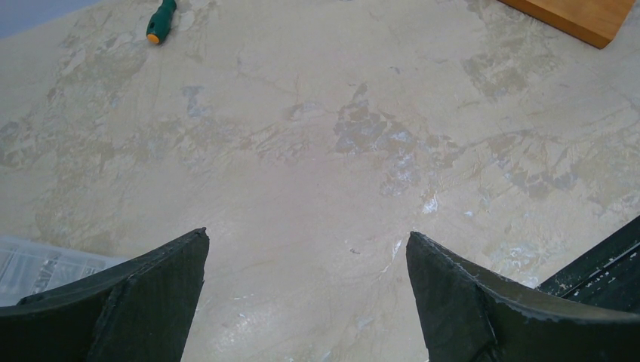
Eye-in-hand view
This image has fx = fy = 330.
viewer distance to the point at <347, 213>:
15.9in.
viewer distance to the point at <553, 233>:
15.4in.
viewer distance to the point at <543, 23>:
19.7in.
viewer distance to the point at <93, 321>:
2.8in.
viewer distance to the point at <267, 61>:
19.0in.
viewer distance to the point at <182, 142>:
17.3in.
